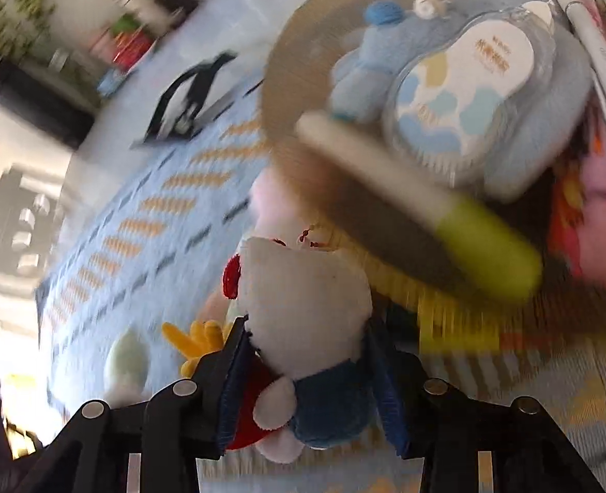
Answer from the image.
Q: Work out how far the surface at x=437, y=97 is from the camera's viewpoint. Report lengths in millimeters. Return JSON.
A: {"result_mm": 89}
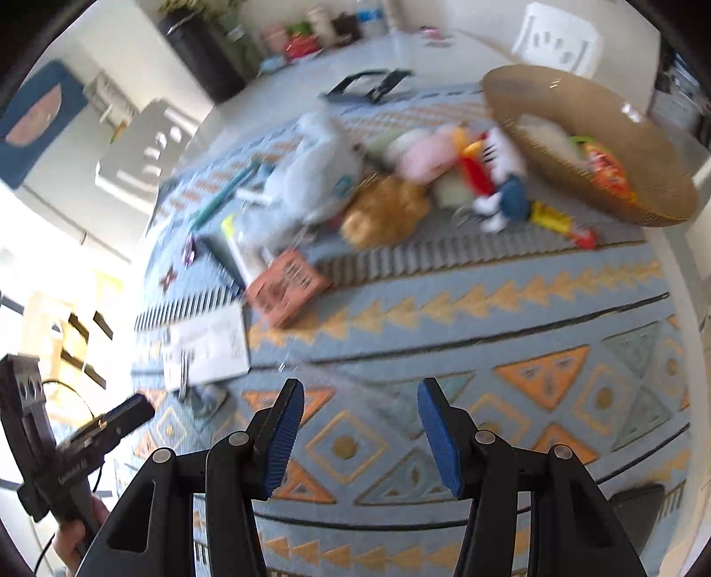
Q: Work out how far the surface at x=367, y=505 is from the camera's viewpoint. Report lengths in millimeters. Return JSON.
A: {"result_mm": 160}
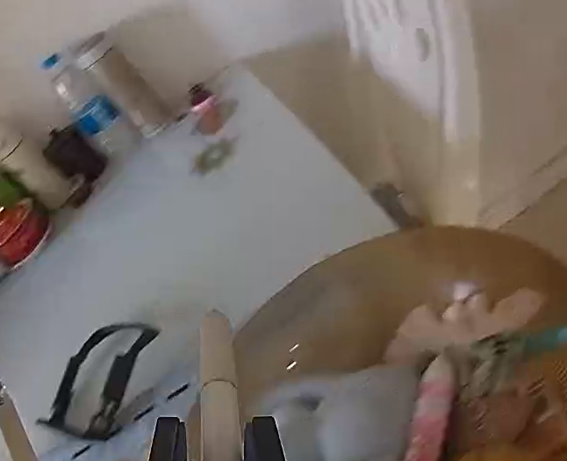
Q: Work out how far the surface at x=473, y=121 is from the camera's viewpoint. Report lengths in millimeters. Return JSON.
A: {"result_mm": 558}
